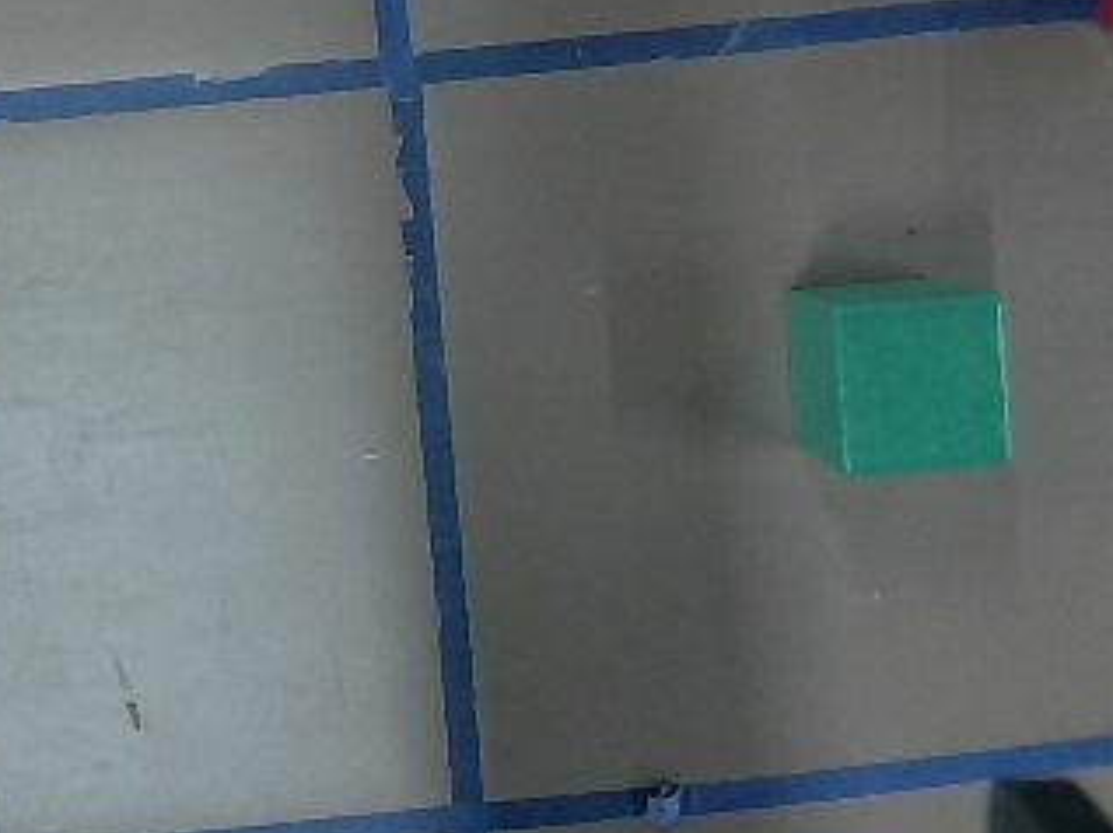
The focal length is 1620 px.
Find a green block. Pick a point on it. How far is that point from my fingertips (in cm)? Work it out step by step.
Where the fingertips would meet: pixel (478, 823), depth ~ 16.0 cm
Green block: pixel (897, 358), depth ~ 45.5 cm
Forward = object depth - fingertip depth = 45.5 - 16.0 = 29.5 cm
Right of the fingertips ~ 14.0 cm
Down from the fingertips ~ -2.4 cm
Total distance = sqrt(forward**2 + right**2 + down**2) = sqrt(29.5**2 + 14.0**2 + (-2.4)**2) = 32.7 cm
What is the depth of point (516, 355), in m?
0.503
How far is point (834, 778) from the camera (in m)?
0.515
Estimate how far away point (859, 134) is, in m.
0.500
